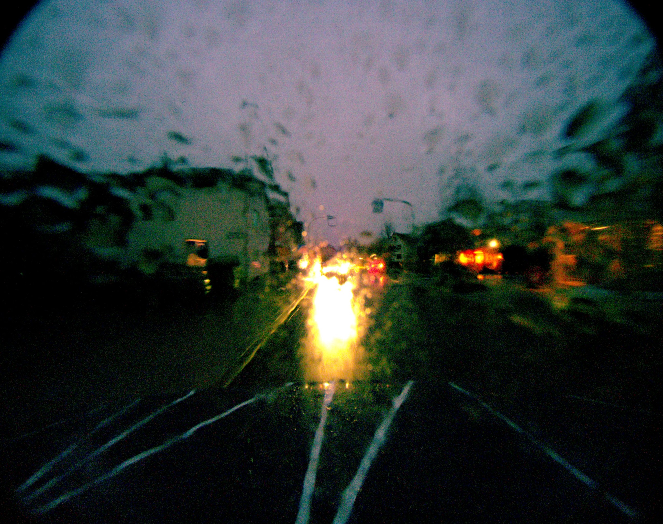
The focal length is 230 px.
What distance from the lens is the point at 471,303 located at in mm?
8759

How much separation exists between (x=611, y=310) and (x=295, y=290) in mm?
11665

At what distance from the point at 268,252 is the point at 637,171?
22500 millimetres

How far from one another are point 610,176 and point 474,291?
21.2 feet

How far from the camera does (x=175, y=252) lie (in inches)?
580

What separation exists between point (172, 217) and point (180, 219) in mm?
598

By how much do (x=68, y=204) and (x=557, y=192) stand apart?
90.3 ft

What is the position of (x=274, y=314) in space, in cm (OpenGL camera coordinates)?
(-185, -158, -742)

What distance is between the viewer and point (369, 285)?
1508cm

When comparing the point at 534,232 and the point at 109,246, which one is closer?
the point at 109,246

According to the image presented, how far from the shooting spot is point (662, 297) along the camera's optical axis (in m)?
4.02

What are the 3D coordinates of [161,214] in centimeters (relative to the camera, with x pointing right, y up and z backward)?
(-1075, 318, -1461)

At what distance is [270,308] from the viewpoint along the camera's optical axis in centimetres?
831

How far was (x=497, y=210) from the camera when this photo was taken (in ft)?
123

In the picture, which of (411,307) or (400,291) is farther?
(400,291)

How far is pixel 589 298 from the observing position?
16.6ft

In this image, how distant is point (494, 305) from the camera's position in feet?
27.3

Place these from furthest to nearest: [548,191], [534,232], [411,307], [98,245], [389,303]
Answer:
[534,232], [98,245], [548,191], [389,303], [411,307]

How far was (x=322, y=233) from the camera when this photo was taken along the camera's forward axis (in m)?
22.4

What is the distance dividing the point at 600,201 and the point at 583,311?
7.45 metres

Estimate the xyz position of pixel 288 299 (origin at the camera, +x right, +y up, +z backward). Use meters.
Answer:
(-1.93, -1.52, -10.24)

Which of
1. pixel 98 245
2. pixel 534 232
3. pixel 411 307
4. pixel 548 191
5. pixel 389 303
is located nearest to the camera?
pixel 411 307

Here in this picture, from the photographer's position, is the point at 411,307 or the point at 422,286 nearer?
the point at 411,307
